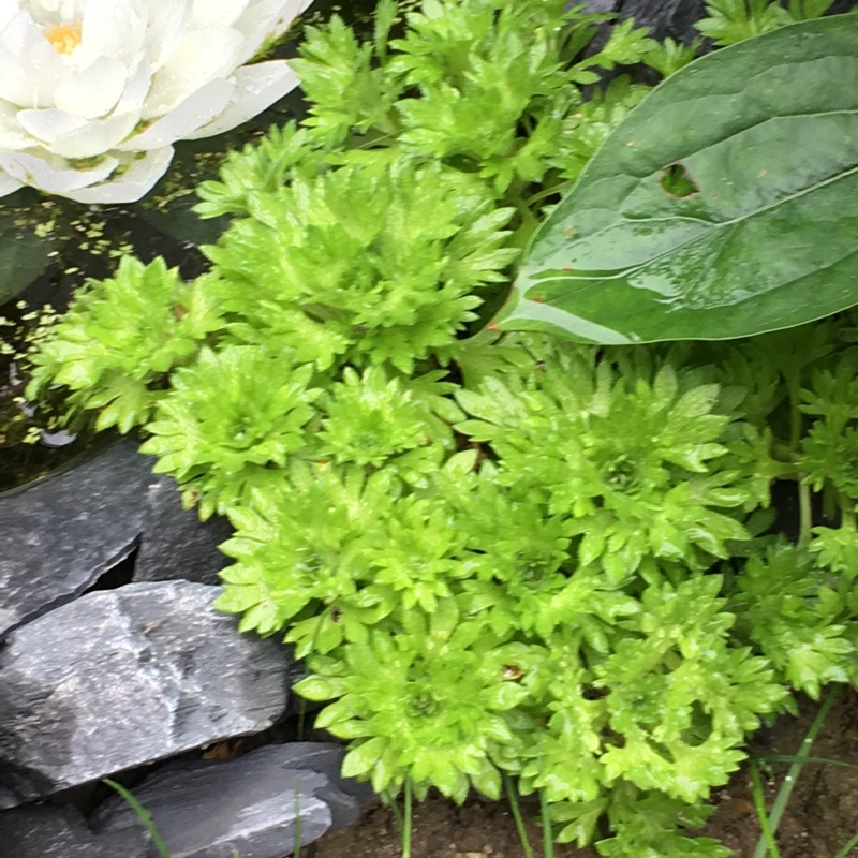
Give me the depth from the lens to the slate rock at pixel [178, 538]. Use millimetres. About 418 mm
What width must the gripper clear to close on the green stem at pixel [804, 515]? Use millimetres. About 4 mm
